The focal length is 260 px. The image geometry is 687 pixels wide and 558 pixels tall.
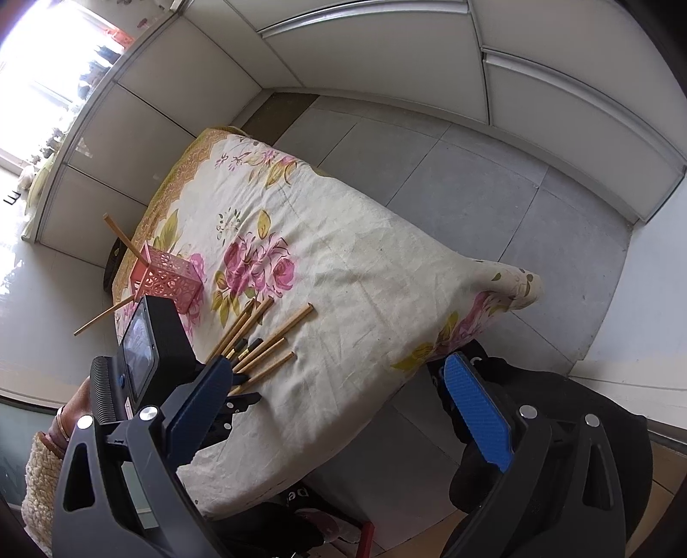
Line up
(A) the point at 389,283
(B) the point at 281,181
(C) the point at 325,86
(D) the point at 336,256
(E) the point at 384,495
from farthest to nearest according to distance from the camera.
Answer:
(C) the point at 325,86 → (E) the point at 384,495 → (B) the point at 281,181 → (D) the point at 336,256 → (A) the point at 389,283

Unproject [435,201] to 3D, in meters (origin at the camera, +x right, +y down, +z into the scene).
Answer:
(0.226, -0.192, 0.573)

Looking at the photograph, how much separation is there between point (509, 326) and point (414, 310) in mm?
352

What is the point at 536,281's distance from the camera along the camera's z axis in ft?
0.78

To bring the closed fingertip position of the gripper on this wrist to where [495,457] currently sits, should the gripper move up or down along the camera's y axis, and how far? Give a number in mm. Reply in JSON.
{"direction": "down", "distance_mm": 17}

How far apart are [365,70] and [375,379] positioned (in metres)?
0.75

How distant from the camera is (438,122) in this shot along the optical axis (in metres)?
0.62

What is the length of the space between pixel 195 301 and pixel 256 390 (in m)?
0.20

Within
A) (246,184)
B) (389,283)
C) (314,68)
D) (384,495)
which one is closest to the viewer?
(389,283)

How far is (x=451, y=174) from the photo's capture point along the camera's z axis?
1.866 feet

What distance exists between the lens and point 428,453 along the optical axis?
441 millimetres

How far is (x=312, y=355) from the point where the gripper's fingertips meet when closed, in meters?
0.13

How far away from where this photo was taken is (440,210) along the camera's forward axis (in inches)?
22.11

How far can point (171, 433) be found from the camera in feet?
0.20

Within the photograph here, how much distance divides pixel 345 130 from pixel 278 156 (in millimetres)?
523

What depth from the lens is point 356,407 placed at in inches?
8.85

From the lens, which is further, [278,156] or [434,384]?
[434,384]

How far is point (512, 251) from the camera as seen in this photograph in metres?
0.46

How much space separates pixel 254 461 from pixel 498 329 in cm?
47.2

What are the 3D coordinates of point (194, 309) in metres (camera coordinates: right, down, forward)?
(-0.231, 0.041, 0.377)

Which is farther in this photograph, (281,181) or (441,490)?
(441,490)

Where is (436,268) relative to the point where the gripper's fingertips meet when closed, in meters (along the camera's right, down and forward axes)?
(0.083, -0.049, 0.089)

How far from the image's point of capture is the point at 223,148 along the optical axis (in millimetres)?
489

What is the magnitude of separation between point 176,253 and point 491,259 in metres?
0.64

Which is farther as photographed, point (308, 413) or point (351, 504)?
point (351, 504)

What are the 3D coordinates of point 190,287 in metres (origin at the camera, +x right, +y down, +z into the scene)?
(-0.234, 0.007, 0.371)

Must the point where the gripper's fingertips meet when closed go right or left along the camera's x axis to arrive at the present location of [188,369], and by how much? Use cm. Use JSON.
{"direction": "left", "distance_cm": 10.0}
